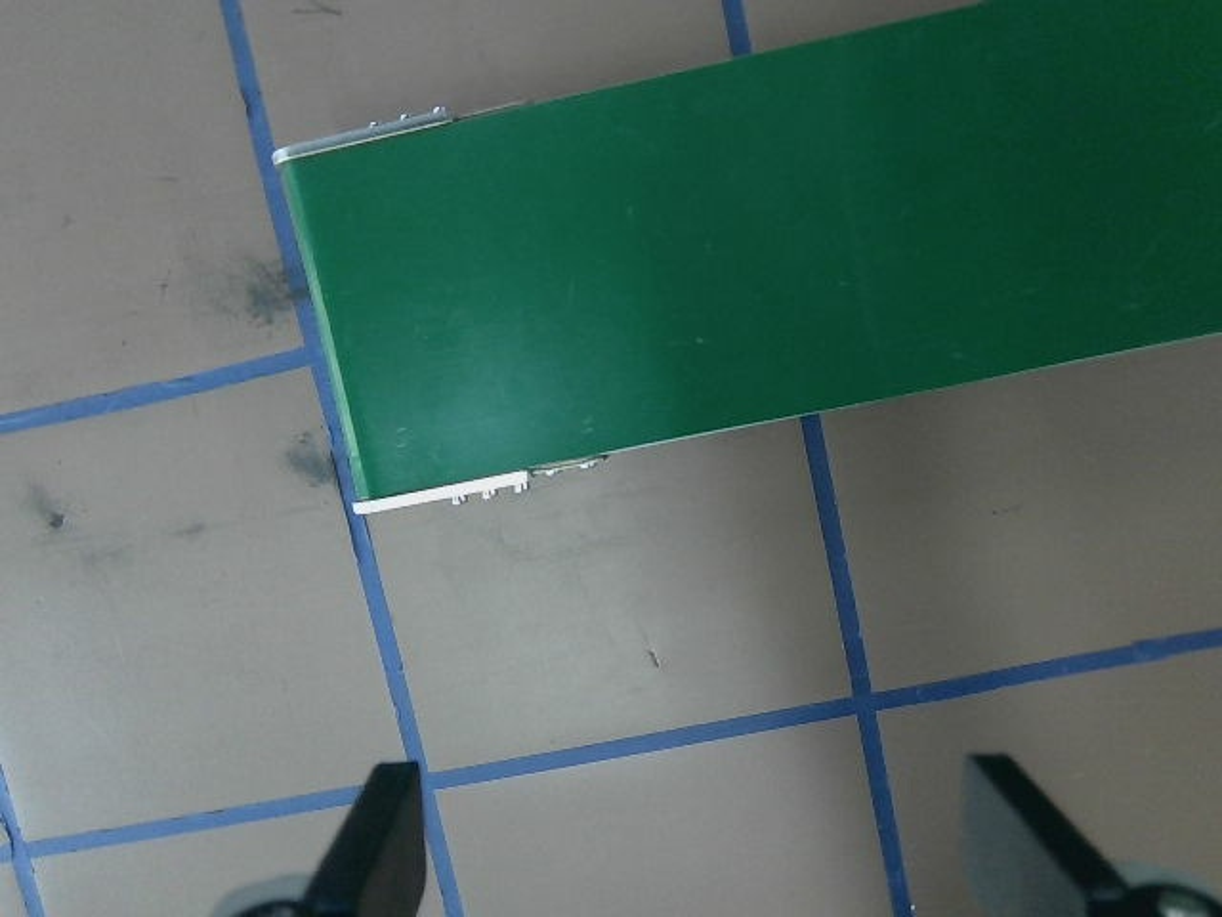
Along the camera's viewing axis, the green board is 360 mm out.
